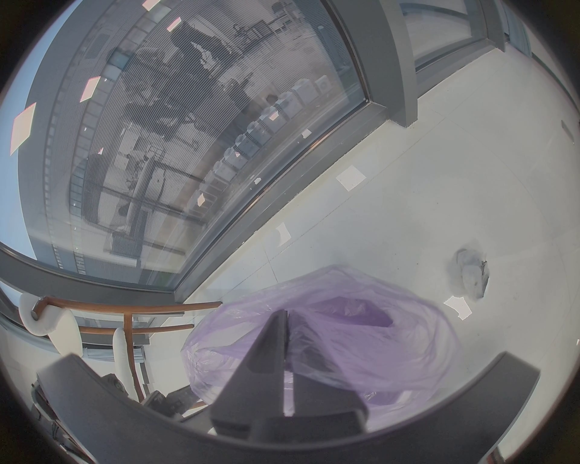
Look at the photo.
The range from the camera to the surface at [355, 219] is 0.401 meters.
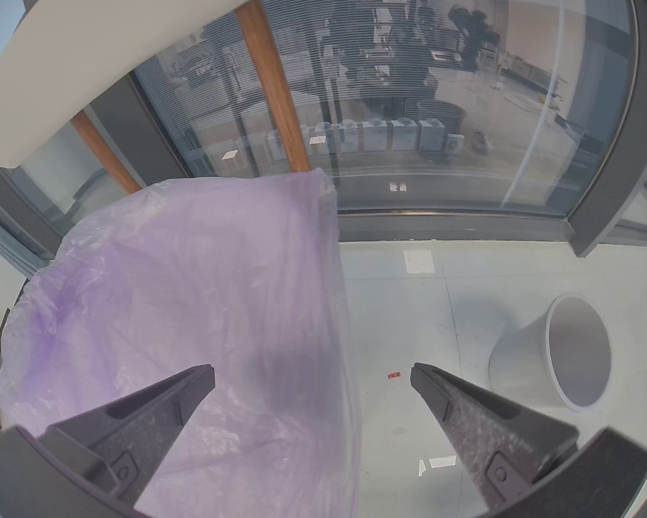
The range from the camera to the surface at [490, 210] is 0.644 meters.
